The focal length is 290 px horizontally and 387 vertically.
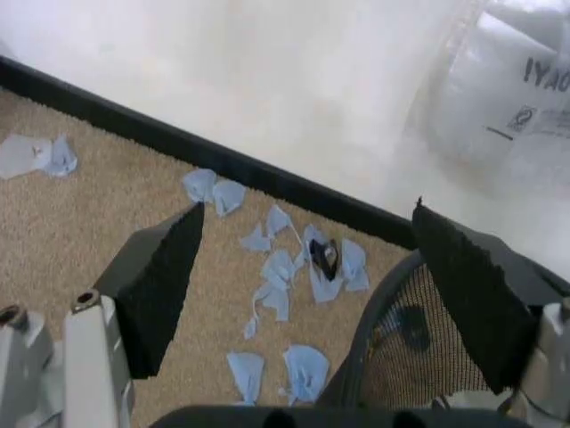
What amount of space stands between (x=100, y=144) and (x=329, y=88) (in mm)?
394

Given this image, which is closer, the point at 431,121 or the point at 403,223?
the point at 431,121

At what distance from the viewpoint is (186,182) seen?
0.497 m

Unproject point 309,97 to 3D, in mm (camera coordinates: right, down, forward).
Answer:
(37, -127, 413)

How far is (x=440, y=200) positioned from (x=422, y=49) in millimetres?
208

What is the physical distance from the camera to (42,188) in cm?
43.5

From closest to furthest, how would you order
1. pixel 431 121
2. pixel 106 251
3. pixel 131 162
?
pixel 431 121 → pixel 106 251 → pixel 131 162

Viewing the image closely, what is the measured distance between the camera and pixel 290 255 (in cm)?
48.0

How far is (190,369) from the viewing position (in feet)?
1.220

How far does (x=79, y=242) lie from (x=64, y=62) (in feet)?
0.750

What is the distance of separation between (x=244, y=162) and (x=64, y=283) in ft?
0.947

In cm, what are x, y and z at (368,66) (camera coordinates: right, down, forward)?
(10.7, -14.3, 36.7)

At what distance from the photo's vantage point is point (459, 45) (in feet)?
0.989

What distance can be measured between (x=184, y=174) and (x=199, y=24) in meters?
0.195

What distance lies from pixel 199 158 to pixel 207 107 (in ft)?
0.250

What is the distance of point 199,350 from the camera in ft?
1.259

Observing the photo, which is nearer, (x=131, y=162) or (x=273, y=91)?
(x=273, y=91)

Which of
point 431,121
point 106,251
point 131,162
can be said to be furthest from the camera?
point 131,162

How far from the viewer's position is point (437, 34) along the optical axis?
0.328m

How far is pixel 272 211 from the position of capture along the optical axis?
1.674ft

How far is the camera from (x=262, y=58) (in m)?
0.390

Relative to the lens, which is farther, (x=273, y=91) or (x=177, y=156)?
(x=177, y=156)

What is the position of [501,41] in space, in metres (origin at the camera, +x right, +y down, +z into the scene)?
(0.209, -0.126, 0.275)
